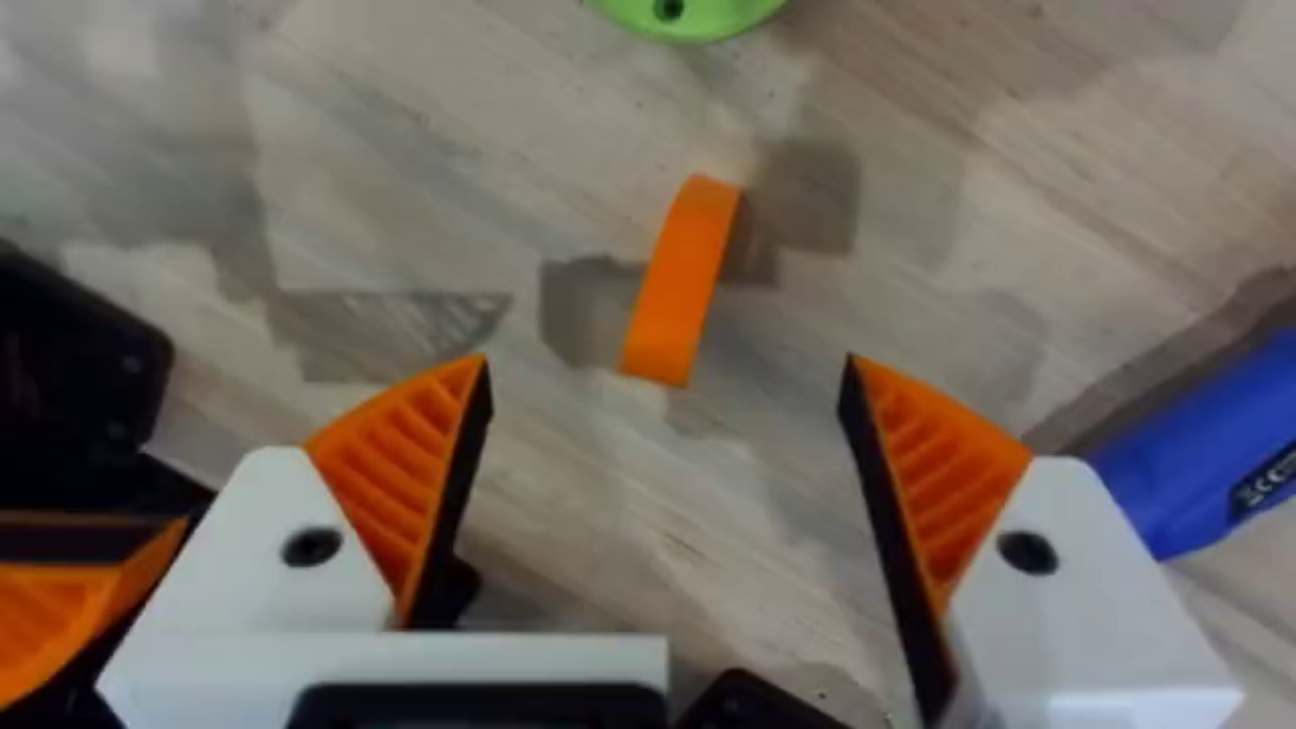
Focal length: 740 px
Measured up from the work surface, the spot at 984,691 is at 8.4 inches.
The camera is 10.8 inches above the work surface.
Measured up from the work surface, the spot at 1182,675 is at 8.2 inches.
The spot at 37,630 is 7.2 inches above the work surface.
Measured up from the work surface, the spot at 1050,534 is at 7.5 inches.
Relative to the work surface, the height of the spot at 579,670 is 8.7 inches.
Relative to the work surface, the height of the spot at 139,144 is 0.0 inches.
